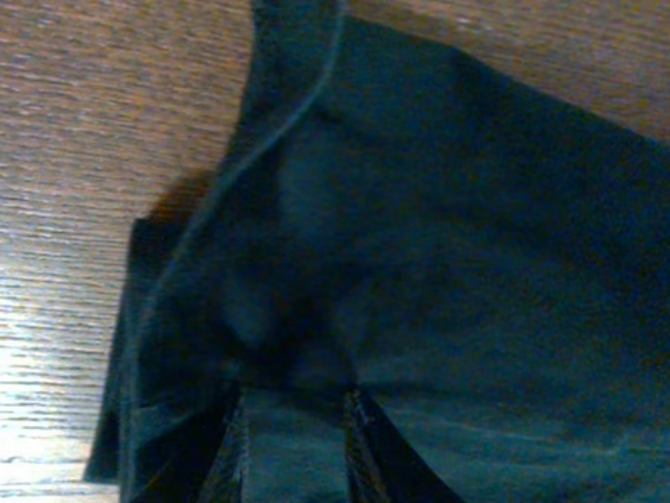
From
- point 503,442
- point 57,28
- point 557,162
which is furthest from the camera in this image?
point 503,442

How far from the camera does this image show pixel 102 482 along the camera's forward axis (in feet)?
0.388

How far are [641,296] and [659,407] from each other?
0.037m

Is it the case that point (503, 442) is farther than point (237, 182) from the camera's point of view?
Yes

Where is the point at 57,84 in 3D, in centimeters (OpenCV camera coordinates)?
(-5.8, -3.5, 8.9)

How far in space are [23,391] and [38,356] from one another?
0.036ft

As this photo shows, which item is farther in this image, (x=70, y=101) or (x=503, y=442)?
(x=503, y=442)

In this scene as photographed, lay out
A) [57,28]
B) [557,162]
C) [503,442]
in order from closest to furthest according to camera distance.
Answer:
[57,28] → [557,162] → [503,442]

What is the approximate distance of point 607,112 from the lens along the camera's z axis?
0.115m

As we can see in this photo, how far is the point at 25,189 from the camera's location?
94 millimetres

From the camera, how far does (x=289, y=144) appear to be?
0.320 ft

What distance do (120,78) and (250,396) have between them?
0.263 ft

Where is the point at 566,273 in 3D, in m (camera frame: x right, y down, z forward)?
(0.060, 0.006, 0.122)

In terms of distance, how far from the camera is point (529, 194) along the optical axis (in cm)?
11.3

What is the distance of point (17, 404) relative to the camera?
10.8 cm

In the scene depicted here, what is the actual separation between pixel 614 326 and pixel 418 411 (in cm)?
5.9

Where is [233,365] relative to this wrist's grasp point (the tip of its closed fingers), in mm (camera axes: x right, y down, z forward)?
(-17, -5, 17)

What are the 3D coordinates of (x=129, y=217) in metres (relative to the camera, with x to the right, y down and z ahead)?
(-0.047, -0.008, 0.100)

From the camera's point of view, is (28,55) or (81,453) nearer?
(28,55)

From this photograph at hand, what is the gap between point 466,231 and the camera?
4.44 inches

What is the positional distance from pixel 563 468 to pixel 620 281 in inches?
2.47

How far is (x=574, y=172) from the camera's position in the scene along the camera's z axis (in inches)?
4.48

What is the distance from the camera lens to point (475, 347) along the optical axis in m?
0.121

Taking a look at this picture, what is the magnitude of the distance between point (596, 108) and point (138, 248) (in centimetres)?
11.5

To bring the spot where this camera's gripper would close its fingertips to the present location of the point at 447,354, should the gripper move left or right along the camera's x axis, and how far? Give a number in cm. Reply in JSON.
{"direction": "right", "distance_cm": 3.7}

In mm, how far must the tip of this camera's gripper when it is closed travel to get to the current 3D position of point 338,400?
26

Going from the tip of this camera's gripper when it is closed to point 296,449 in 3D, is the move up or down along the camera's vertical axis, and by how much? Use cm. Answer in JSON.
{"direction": "down", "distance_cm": 1.9}
